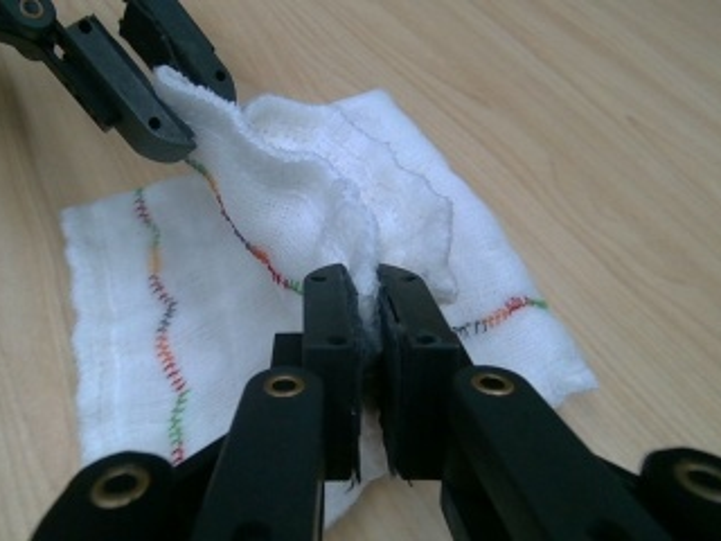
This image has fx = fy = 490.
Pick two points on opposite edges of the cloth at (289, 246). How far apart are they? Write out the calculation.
Actual size: about 16.3 cm
Edges: (73, 281), (491, 214)
Apparent size = sqrt((491 - 73)^2 + (281 - 214)^2) = 423 px
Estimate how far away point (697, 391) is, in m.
0.173
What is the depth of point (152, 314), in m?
0.175
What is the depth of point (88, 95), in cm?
12.8
